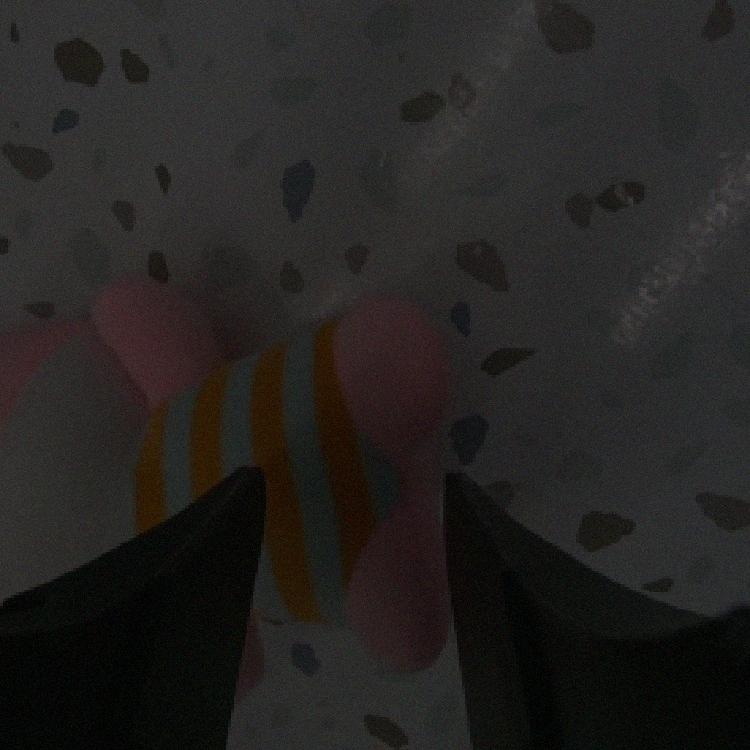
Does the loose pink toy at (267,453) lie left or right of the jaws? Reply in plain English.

That's left.

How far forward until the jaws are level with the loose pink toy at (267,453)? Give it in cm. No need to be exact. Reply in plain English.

1 cm forward.

